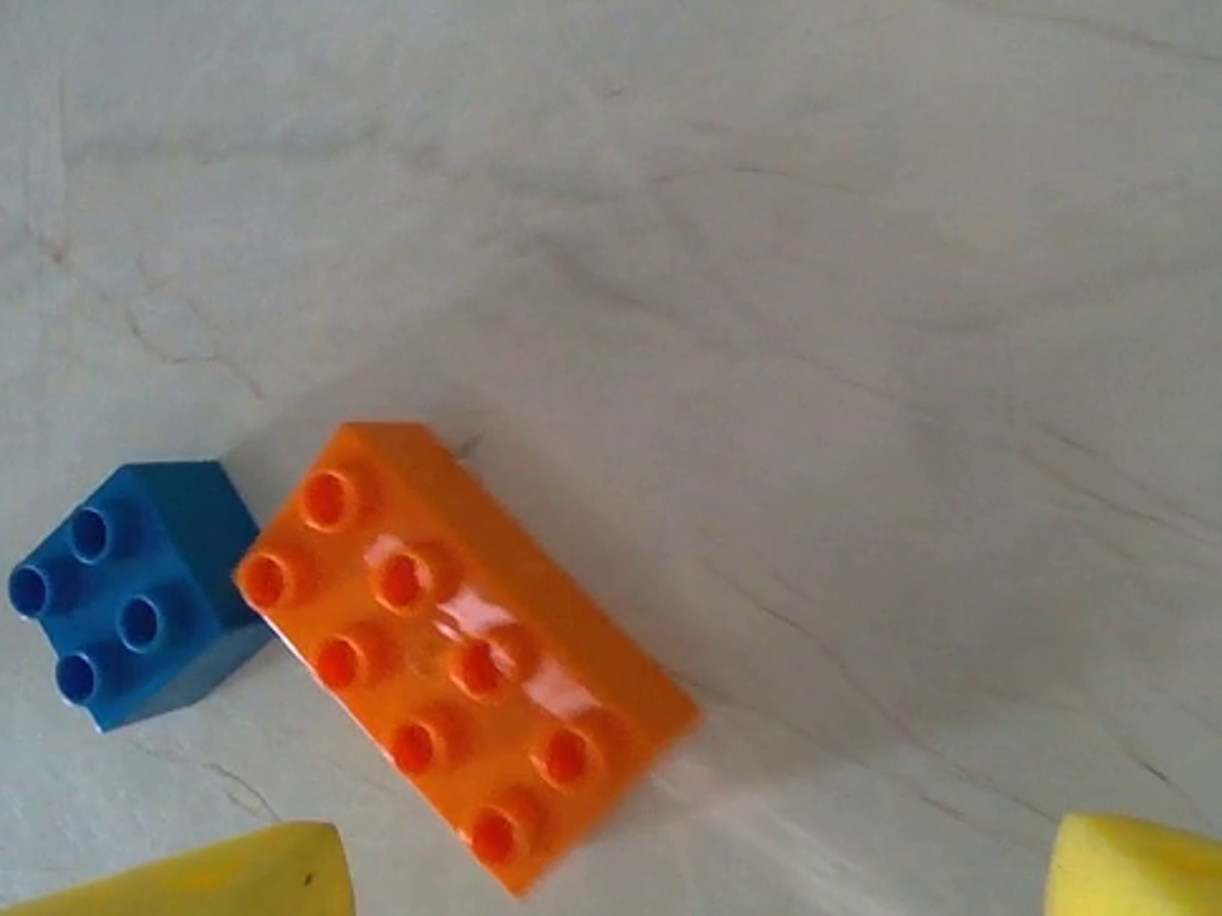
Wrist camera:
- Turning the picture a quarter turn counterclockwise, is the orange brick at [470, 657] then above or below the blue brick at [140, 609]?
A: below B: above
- B
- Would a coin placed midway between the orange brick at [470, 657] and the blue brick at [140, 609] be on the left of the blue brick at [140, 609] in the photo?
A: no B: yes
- A
